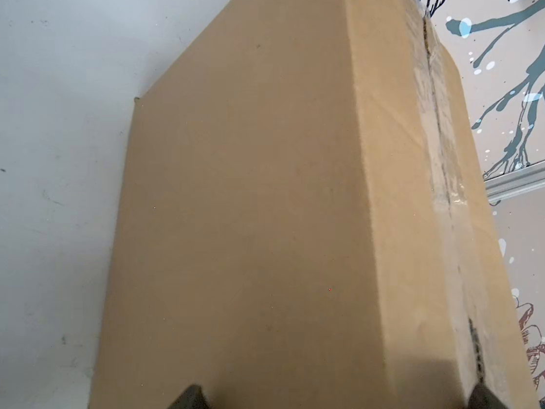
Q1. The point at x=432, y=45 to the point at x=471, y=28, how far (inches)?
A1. 16.1 in

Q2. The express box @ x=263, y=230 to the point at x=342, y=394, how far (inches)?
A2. 1.9 in

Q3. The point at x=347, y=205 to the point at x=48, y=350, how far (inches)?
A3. 6.2 in

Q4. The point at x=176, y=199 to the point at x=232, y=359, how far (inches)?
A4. 2.8 in

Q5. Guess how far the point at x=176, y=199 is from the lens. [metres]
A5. 0.147 m

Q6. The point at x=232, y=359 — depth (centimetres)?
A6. 9.6 cm

